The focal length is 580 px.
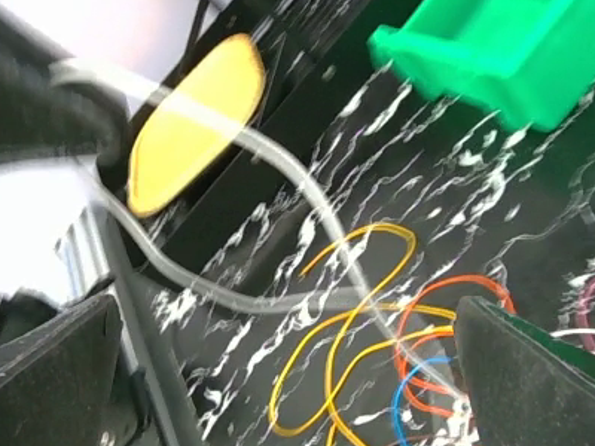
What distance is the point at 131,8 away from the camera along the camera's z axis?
0.706m

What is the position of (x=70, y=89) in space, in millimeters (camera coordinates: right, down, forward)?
(-62, -36, 159)

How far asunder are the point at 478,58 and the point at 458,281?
143mm

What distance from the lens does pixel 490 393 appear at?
12.3cm

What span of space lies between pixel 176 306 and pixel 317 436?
0.234 metres

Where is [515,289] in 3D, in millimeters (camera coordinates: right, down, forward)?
(135, 41, 360)

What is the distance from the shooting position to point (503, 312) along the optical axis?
4.84 inches

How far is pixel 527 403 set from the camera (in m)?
0.103

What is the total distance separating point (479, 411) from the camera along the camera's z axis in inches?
5.11

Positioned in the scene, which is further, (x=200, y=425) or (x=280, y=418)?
(x=200, y=425)

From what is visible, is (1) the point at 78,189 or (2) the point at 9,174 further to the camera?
(1) the point at 78,189

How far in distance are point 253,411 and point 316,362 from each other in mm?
66

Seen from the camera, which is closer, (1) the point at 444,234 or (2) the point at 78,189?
(1) the point at 444,234

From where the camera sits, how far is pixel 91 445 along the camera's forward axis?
0.125m

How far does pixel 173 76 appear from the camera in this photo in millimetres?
720

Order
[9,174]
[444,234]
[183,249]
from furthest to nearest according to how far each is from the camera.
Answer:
1. [9,174]
2. [183,249]
3. [444,234]

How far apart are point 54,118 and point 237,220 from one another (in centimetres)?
37.4

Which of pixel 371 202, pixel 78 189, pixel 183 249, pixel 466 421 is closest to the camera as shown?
pixel 466 421

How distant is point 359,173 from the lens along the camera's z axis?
1.645ft

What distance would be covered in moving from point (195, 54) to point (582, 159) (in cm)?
48.8

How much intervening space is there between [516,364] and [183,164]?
0.517m

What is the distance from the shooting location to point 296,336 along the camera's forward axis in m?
0.457

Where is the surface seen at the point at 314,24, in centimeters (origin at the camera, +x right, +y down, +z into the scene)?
(1.9, -22.5, 66.4)
